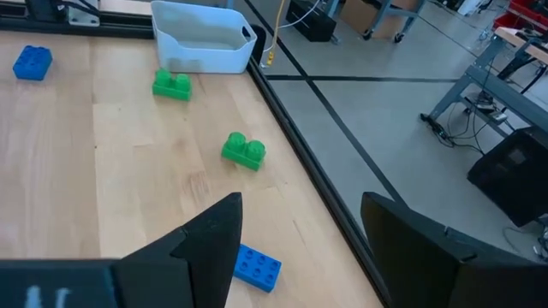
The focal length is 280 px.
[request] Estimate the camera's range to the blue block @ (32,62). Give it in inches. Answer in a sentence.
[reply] In camera coordinates, the blue block @ (32,62) has a depth of 16.8 inches.
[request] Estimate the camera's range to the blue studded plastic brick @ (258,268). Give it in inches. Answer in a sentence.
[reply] In camera coordinates, the blue studded plastic brick @ (258,268) has a depth of 12.3 inches.
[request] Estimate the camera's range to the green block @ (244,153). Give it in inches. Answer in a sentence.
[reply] In camera coordinates, the green block @ (244,153) has a depth of 16.8 inches.
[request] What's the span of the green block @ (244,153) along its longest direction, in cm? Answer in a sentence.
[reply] The object referred to as the green block @ (244,153) is roughly 6.3 centimetres long.
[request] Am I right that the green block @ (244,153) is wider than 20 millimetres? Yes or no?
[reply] Yes.
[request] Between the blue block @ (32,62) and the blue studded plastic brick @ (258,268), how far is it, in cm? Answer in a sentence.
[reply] From the blue studded plastic brick @ (258,268) to the blue block @ (32,62) it is 46.5 centimetres.
